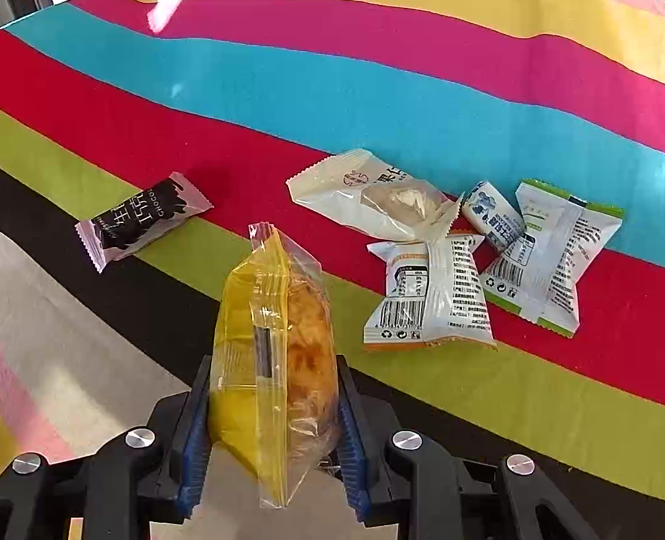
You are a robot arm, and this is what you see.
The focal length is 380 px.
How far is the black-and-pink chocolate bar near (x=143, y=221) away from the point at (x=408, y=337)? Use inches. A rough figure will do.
6 inches
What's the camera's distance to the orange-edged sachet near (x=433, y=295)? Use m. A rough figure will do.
0.16 metres
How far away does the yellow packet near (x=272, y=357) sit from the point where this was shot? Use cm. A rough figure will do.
9 centimetres
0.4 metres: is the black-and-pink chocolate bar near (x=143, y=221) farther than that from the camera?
no
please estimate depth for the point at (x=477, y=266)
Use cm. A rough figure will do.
18 centimetres
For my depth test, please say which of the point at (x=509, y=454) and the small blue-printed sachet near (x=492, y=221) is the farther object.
the small blue-printed sachet near (x=492, y=221)
